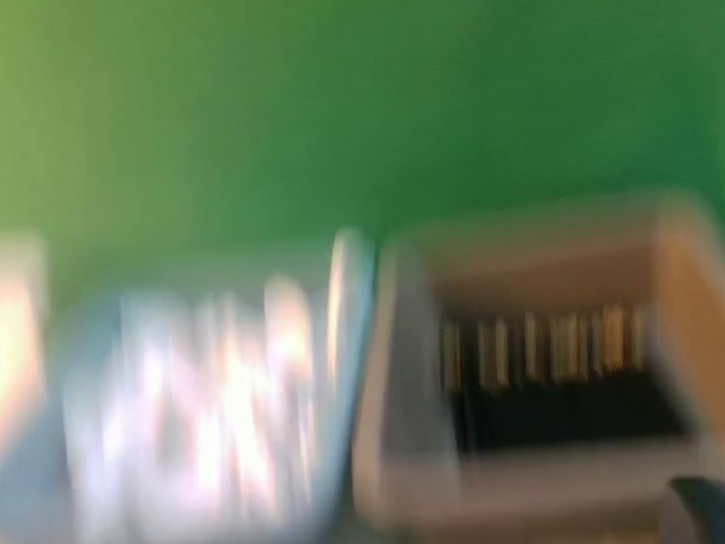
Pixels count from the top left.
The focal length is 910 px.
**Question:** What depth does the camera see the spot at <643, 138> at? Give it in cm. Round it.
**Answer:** Measured from the camera, the spot at <643, 138> is 63 cm away.

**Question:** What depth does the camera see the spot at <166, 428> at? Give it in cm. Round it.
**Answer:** Measured from the camera, the spot at <166, 428> is 60 cm away.

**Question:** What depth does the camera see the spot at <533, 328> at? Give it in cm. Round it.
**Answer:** Measured from the camera, the spot at <533, 328> is 68 cm away.

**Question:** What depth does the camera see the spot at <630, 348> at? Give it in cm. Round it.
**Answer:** Measured from the camera, the spot at <630, 348> is 66 cm away.

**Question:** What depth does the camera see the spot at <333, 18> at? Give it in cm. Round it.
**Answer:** Measured from the camera, the spot at <333, 18> is 60 cm away.

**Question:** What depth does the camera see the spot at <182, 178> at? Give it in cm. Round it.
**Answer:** Measured from the camera, the spot at <182, 178> is 67 cm away.

